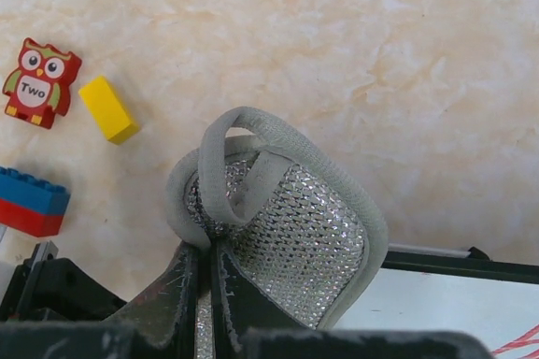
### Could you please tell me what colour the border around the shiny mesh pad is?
Grey

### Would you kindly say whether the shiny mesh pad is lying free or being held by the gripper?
It is being held by the gripper.

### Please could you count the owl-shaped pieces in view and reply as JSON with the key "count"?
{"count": 1}

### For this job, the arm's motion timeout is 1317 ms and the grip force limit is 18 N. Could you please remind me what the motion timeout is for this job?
1317 ms

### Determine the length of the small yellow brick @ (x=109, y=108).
about 55 mm

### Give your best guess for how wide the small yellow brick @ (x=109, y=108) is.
about 27 mm

